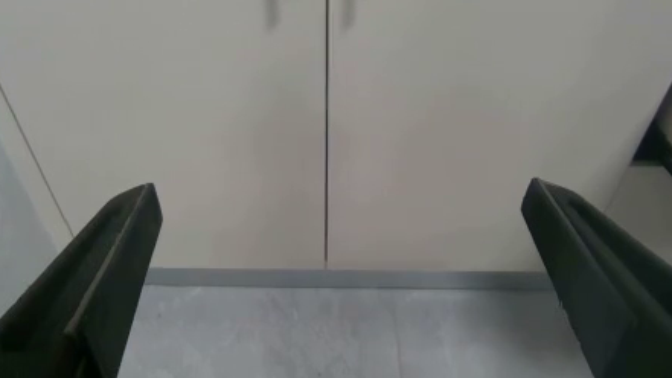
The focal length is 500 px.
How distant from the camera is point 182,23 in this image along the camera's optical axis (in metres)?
0.546

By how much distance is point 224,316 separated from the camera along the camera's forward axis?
2.790 feet

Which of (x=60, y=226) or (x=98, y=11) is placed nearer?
(x=98, y=11)

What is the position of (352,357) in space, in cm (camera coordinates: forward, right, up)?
(79.9, 2.6, -27.8)

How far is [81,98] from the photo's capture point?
23.64 inches

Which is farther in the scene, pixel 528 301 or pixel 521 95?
pixel 528 301

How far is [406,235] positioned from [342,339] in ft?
0.711

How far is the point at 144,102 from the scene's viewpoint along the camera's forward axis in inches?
23.88

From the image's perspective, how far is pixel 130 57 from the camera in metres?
0.568

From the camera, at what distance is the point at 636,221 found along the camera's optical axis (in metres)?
0.742

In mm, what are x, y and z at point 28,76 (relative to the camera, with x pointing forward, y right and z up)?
(580, -372, 135)

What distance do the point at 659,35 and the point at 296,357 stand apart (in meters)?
0.651

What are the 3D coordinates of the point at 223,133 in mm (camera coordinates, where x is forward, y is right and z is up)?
(638, -147, 71)

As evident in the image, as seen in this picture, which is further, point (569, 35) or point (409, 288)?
point (409, 288)

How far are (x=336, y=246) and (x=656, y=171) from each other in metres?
0.451

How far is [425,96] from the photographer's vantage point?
1.995ft

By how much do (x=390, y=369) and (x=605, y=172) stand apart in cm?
42.7

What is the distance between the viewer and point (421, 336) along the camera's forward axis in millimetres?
833

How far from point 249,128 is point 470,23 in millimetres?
287

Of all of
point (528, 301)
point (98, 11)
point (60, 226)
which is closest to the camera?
point (98, 11)

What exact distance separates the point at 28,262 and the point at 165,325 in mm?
249

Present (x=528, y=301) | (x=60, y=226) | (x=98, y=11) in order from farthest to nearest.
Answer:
1. (x=528, y=301)
2. (x=60, y=226)
3. (x=98, y=11)

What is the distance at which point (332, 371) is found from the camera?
0.778m
